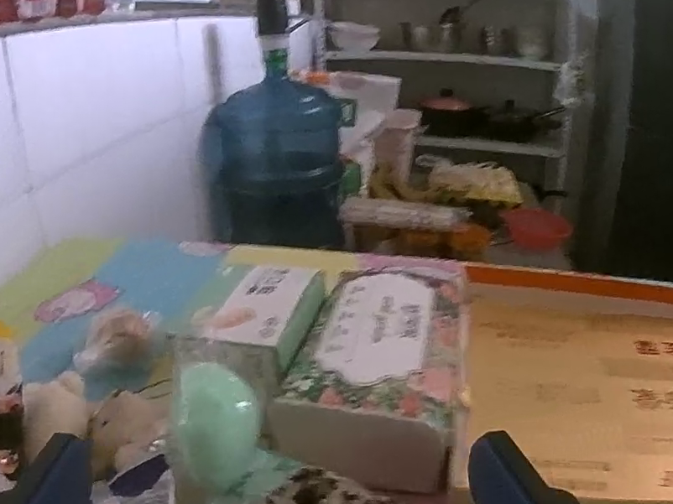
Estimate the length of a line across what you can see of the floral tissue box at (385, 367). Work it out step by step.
Physical span ≈ 8.7 cm
Opposite edges: (307, 338), (464, 397)
Span in pixels = sqrt((464 - 307)^2 + (397 - 338)^2) = 168 px
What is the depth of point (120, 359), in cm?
32.9
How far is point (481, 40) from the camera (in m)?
1.867
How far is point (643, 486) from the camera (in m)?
0.215
